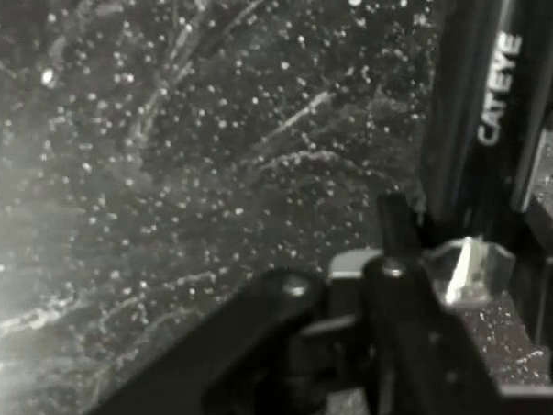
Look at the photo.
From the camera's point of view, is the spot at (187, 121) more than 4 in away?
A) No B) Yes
B
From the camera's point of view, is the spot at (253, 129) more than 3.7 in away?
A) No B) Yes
B
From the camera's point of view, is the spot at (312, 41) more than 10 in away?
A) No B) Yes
A
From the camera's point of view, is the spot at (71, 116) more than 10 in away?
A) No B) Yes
A
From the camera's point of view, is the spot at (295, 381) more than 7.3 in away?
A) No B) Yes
A
